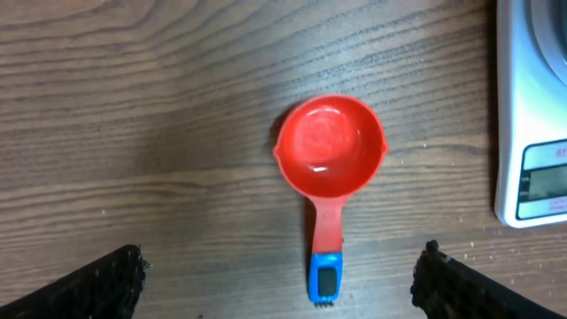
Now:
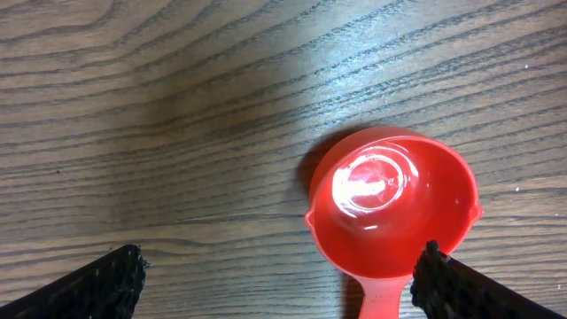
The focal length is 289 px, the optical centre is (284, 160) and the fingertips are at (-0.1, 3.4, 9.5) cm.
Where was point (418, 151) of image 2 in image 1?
[348, 108]
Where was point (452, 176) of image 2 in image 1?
[369, 125]
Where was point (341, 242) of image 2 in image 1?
[300, 172]
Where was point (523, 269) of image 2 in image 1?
[434, 206]
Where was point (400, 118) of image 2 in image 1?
[341, 93]
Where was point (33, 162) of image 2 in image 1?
[80, 122]
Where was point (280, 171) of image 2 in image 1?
[259, 130]
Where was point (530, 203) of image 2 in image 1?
[434, 156]
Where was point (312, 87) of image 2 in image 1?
[281, 71]
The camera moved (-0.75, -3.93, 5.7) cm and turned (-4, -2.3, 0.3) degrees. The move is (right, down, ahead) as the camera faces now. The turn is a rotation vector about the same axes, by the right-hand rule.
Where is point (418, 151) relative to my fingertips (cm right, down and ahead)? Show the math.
In image 1: (348, 108)
Lens distortion: small
With the camera's turn undone = (348, 108) rotated by (4, 2.3, -0.3) degrees = (361, 86)
Shift in y = 86 − 151 = -65 px
Pixels from centre = 86 − 160 = -74 px
Depth = (focal length × move down − pixels from centre × move ahead) / shift = (289 × (-3.93) − (-74) × 5.7) / (-65) = (-1135.77 − (-421.8)) / (-65) = -713.97 / (-65) = 11.0 cm
Right of the camera = (x − centre x) × depth / focal length = (418 − 284) × 11.0 / 289 = 5.1 cm
Down from the camera = (y − centre y) × depth / focal length = (151 − 160) × 11.0 / 289 = -0.3 cm
From the fingertips = (right, down, depth) − fingertips = (5.1, -0.3, 11.0) − (-0.1, 3.4, 9.5) = (5.2, -3.7, 1.5) cm
Between the fingers? no
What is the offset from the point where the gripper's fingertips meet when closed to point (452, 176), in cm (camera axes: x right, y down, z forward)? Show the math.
In image 1: (369, 125)
Lens distortion: small
With the camera's turn undone = (369, 125) rotated by (4, 2.3, -0.3) degrees = (383, 103)
Shift in y = 103 − 176 = -73 px
Pixels from centre = 103 − 160 = -57 px
Depth = (focal length × move down − pixels from centre × move ahead) / shift = (289 × (-3.93) − (-57) × 5.7) / (-73) = (-1135.77 − (-324.9)) / (-73) = -810.87 / (-73) = 11.1 cm
Right of the camera = (x − centre x) × depth / focal length = (452 − 284) × 11.1 / 289 = 6.5 cm
Down from the camera = (y − centre y) × depth / focal length = (176 − 160) × 11.1 / 289 = 0.6 cm
From the fingertips = (right, down, depth) − fingertips = (6.5, 0.6, 11.1) − (-0.1, 3.4, 9.5) = (6.6, -2.8, 1.6) cm
Between the fingers? no
